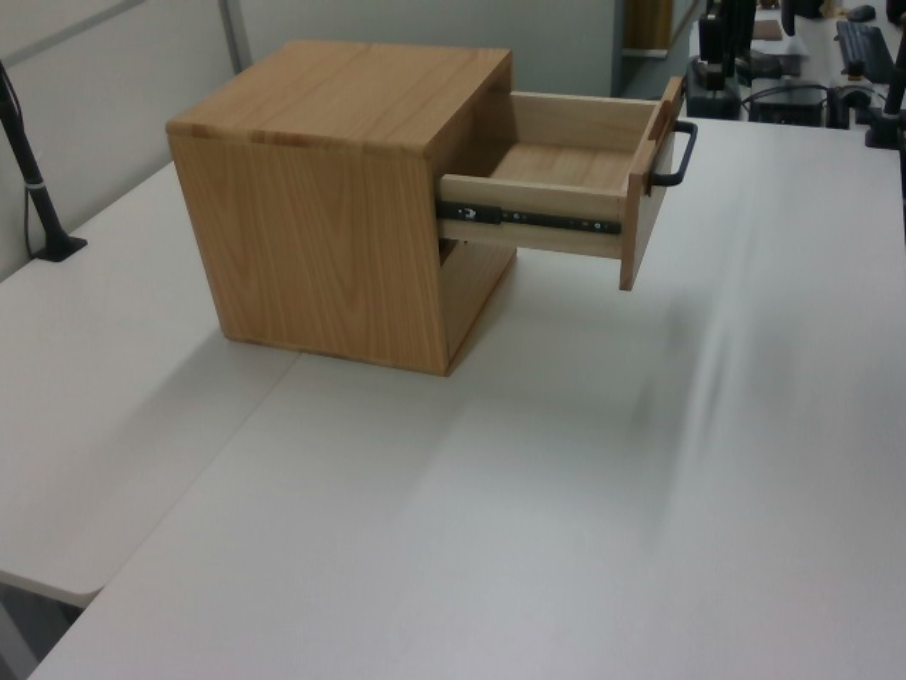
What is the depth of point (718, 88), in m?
1.070
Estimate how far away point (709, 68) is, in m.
1.054
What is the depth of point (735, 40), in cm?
108.0
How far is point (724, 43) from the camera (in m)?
1.033
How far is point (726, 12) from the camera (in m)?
1.012
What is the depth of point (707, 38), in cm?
101.0
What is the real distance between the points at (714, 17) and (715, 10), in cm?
1.5
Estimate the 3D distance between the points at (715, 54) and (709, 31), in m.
0.034
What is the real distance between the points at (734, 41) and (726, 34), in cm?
6.1
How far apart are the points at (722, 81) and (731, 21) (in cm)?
7.1
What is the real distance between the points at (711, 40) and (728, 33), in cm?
3.5
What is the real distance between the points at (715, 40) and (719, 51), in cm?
1.6
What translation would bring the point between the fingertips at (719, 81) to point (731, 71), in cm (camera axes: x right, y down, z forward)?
1.8, -1.6, 1.0
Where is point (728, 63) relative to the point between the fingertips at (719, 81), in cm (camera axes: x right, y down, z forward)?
1.3, -2.5, 0.6
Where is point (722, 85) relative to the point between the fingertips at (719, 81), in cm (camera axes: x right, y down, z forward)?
-0.5, 1.4, -2.9
